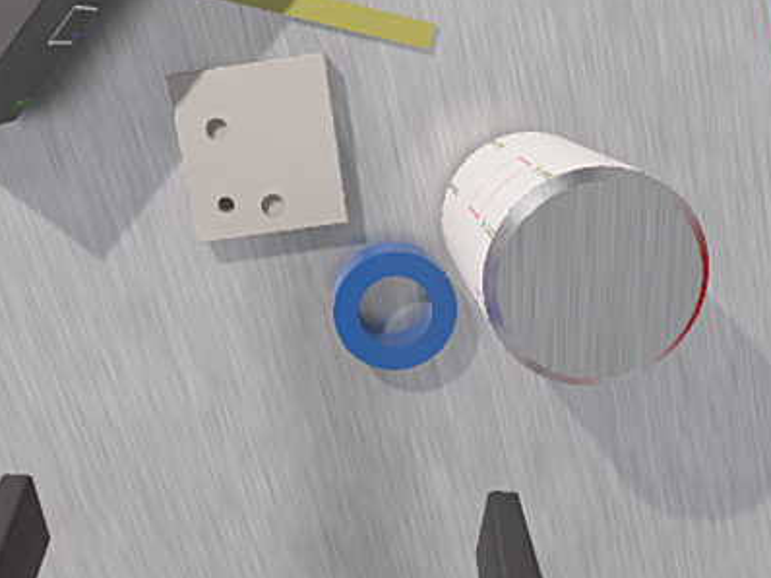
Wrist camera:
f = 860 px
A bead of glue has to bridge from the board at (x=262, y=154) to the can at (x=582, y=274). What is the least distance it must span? Approx. 0.04 m.
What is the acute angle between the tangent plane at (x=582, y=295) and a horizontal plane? Approx. 0°.
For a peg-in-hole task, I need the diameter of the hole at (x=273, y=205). Approx. 0.01 m.
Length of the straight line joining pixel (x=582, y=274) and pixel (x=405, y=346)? Approx. 0.12 m.
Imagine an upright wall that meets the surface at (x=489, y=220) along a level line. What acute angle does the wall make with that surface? Approx. 0°.
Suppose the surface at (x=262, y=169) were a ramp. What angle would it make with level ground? Approx. 0°.
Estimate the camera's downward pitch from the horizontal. Approx. 73°.
